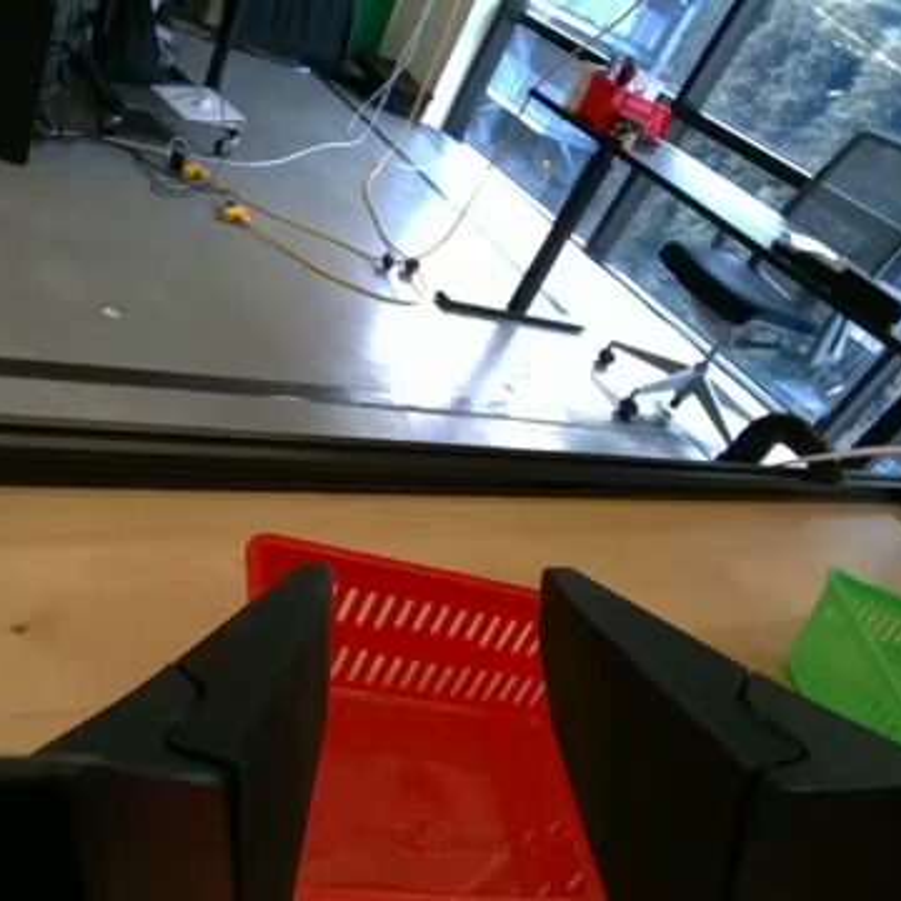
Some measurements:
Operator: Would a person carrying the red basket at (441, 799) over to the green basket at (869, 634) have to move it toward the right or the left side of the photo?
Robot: Right.
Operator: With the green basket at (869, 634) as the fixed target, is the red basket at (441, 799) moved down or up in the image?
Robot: Up.
